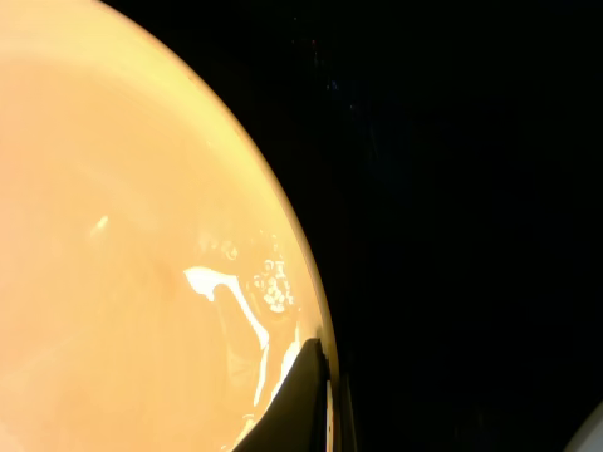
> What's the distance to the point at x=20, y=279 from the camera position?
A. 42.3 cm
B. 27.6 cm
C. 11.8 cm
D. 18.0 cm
C.
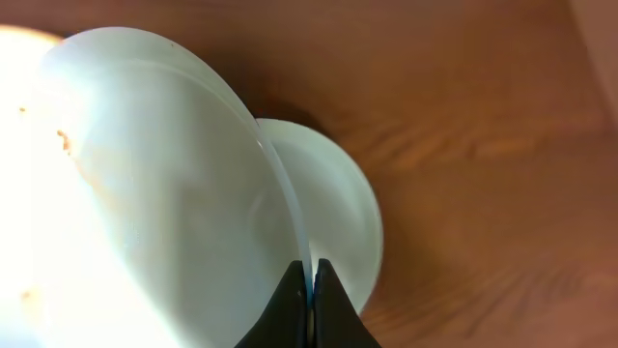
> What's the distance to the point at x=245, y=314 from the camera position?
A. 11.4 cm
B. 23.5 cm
A.
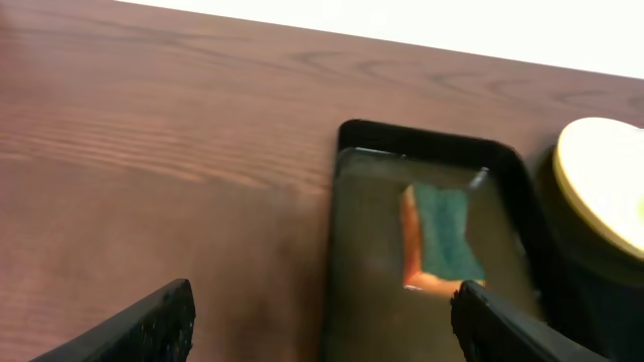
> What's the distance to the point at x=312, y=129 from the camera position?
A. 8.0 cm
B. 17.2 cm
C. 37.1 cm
C.
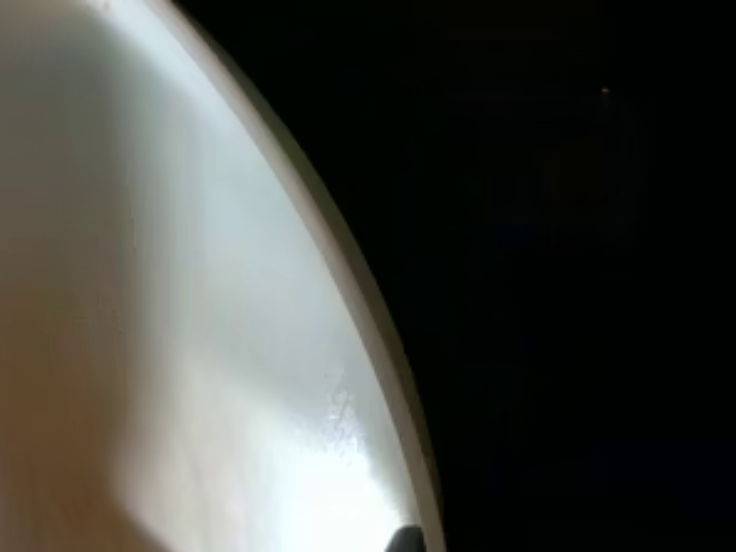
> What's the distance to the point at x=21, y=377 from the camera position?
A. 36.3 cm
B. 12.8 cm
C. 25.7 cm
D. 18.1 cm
B.
